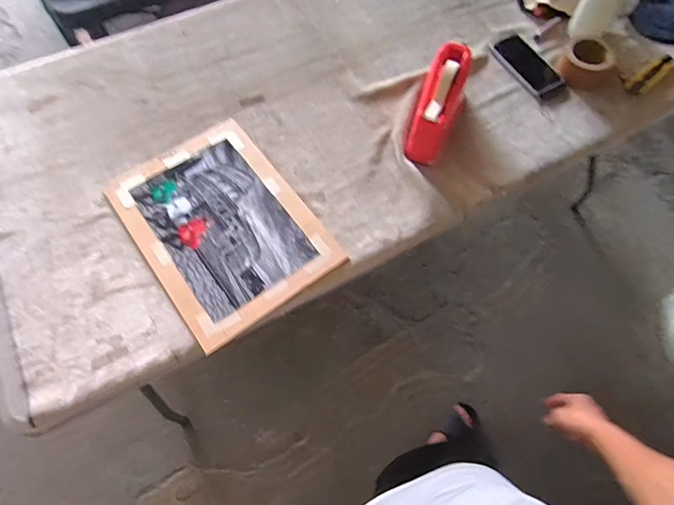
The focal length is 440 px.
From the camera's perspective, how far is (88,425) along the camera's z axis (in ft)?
4.293

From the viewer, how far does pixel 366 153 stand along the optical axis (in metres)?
0.843

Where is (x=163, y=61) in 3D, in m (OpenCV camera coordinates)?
(-0.357, -0.396, 0.946)

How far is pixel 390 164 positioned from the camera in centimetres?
82.7

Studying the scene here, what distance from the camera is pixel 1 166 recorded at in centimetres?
83.9

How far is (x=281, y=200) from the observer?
798 mm

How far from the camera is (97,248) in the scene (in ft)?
2.517

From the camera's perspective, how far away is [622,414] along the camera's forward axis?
1.367m

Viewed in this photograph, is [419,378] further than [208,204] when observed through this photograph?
Yes

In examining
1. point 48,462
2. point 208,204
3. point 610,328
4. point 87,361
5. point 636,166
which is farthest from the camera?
point 636,166

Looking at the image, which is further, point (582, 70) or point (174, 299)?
point (582, 70)

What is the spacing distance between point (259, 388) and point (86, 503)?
0.550m

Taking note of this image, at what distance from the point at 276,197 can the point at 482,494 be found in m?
0.558

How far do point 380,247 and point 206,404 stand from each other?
88.7 centimetres

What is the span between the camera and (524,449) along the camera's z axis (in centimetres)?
134.1

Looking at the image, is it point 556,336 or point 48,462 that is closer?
point 48,462

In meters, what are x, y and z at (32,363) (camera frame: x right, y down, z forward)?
(-0.452, 0.166, 0.684)

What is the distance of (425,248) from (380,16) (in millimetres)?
745

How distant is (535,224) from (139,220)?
1.272 m

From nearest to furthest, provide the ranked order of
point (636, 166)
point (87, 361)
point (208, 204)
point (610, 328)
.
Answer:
point (87, 361) < point (208, 204) < point (610, 328) < point (636, 166)

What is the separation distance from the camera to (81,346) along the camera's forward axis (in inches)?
27.33

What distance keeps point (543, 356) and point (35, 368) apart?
138.0 cm

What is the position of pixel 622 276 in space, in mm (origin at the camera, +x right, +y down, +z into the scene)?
(1008, 84, 1497)
